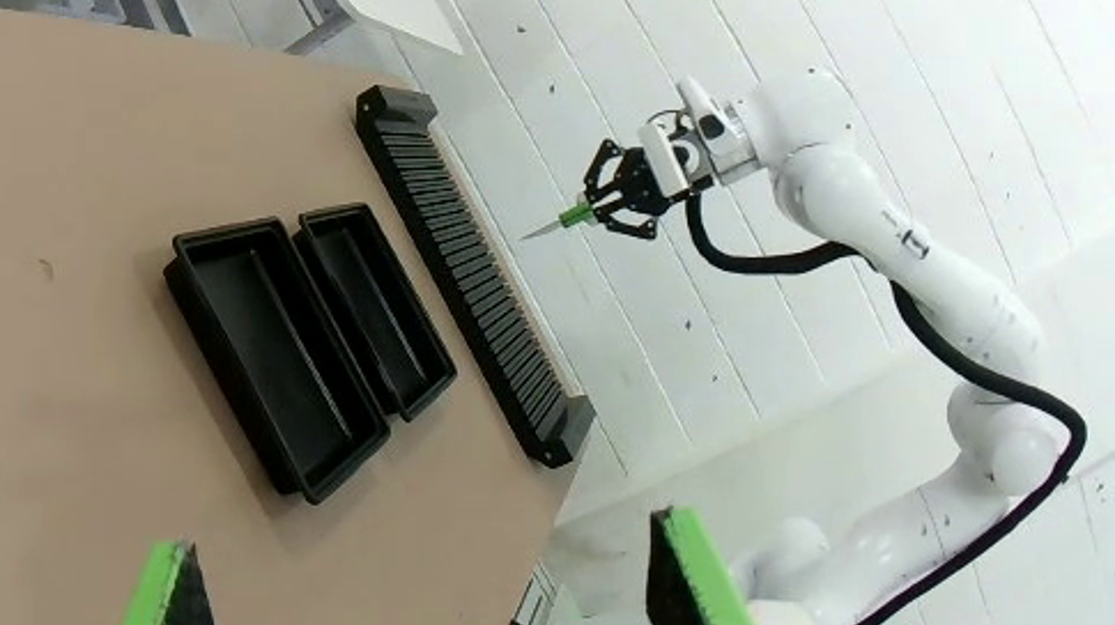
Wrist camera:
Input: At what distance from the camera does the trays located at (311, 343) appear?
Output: ~620 mm
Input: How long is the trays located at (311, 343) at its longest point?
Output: ~191 mm
